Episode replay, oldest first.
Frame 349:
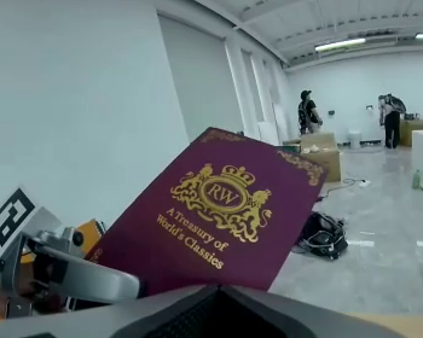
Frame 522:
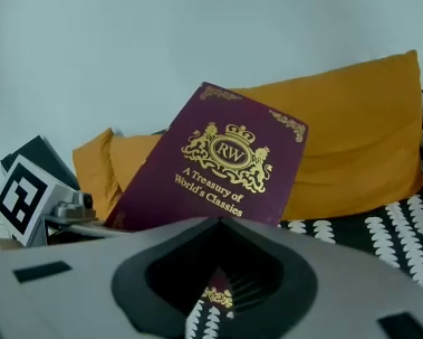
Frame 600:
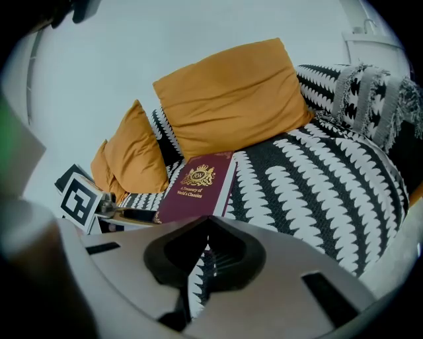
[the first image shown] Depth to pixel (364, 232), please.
Approximately 1035 mm.
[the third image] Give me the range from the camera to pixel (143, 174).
Approximately 332 mm.
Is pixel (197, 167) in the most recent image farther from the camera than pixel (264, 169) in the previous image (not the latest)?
Yes.
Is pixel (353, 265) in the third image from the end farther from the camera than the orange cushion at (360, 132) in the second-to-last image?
Yes.
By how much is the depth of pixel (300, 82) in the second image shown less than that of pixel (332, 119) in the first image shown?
4260 mm.
